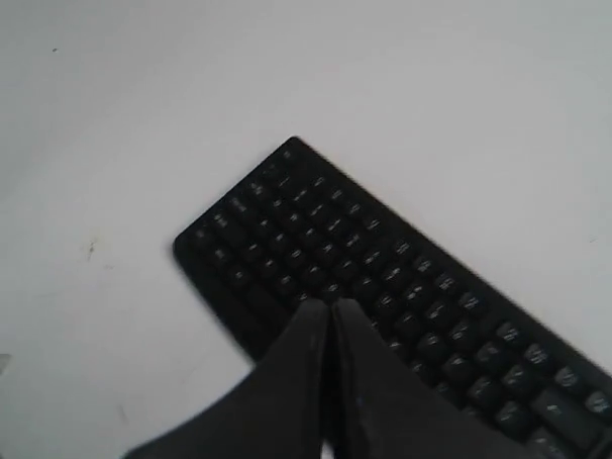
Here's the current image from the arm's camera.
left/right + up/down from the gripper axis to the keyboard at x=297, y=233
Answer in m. Left: 0.017 meters, down: 0.062 meters
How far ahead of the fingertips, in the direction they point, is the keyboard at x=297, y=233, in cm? 24.0 centimeters
